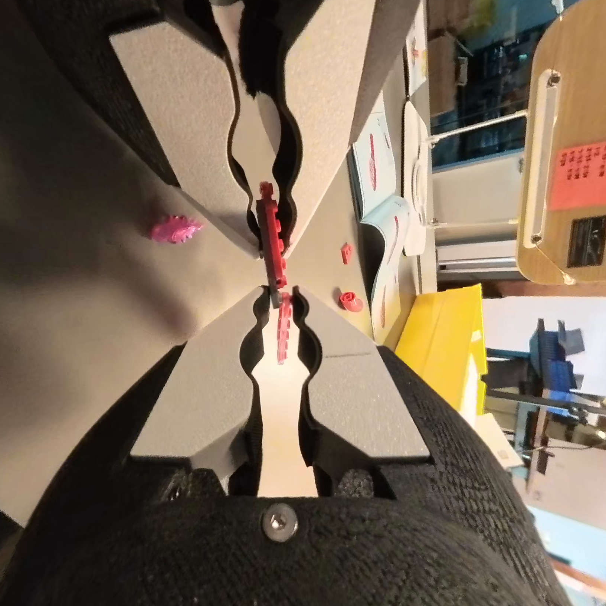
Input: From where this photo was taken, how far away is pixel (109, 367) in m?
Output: 0.119
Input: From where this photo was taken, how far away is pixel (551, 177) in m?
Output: 0.439
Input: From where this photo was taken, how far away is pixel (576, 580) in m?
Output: 4.285
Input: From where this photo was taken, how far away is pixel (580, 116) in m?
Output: 0.412
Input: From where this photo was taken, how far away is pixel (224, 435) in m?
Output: 0.066
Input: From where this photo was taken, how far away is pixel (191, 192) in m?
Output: 0.102
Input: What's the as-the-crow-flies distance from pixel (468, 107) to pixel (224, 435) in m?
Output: 5.386
